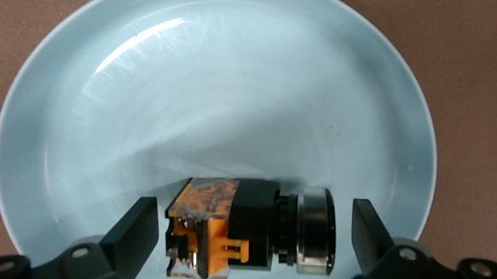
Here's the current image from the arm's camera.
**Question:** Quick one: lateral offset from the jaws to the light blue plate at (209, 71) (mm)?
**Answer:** left 18 mm

